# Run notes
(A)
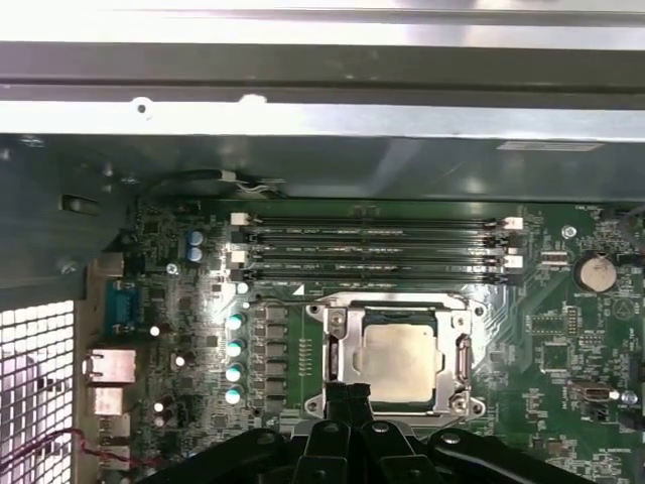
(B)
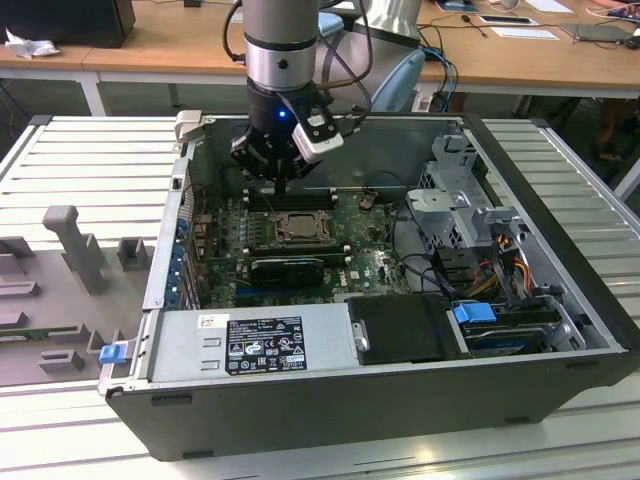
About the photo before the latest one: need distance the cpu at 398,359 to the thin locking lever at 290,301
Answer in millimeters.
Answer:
68 mm
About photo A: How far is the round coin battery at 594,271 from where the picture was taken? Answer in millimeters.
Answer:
223 mm
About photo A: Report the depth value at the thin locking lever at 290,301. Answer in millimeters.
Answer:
229 mm
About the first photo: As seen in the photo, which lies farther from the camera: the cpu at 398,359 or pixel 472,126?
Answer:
the cpu at 398,359
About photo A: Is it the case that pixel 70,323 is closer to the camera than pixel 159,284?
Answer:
yes
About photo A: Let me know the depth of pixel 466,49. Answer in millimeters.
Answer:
81 mm
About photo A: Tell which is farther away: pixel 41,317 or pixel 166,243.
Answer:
pixel 166,243
